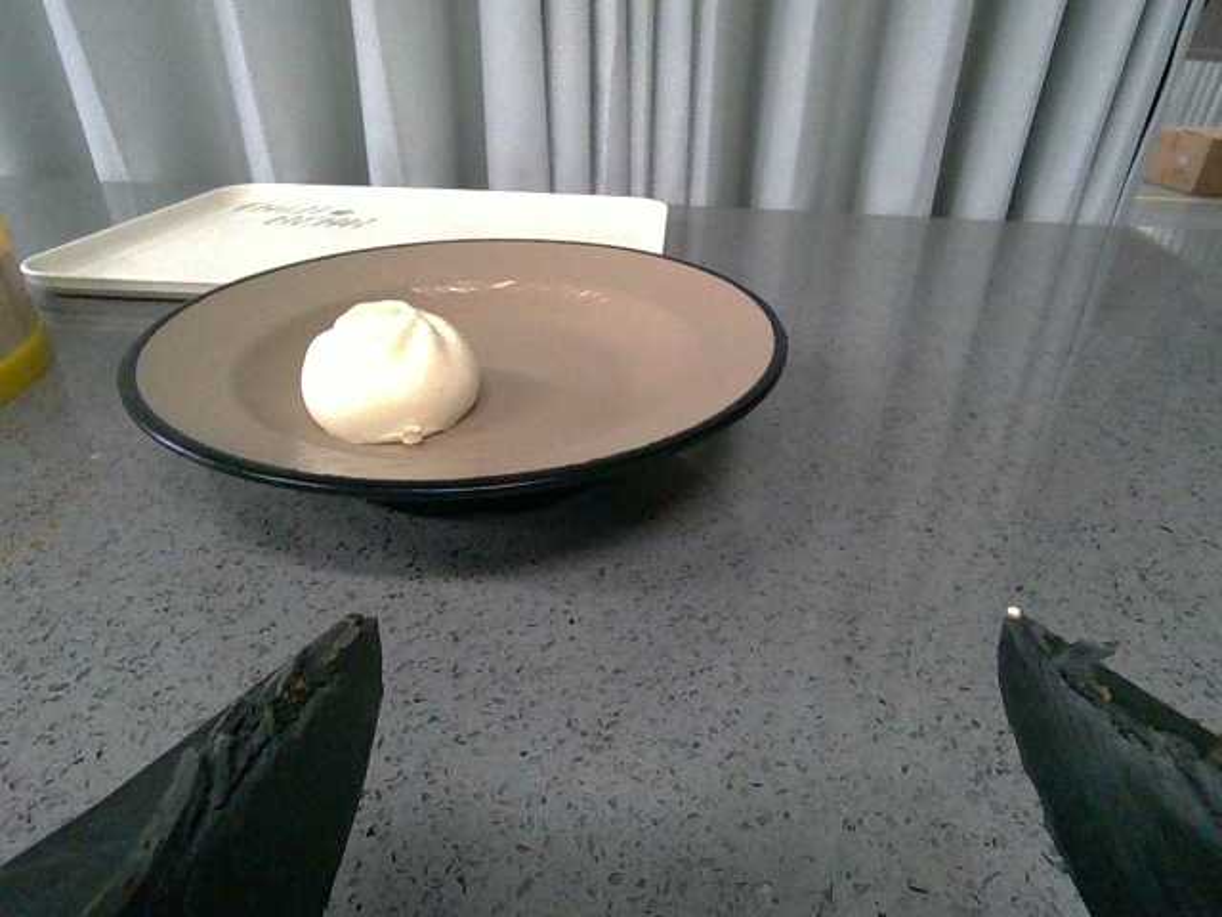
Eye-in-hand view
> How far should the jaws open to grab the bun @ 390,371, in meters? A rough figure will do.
It's about 0.06m across.
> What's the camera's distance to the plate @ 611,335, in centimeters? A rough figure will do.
Close to 32cm.
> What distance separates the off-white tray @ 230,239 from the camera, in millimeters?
It's roughly 558mm from the lens.
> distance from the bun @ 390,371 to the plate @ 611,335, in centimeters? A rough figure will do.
roughly 11cm
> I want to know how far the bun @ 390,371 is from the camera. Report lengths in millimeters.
The depth is 231mm.
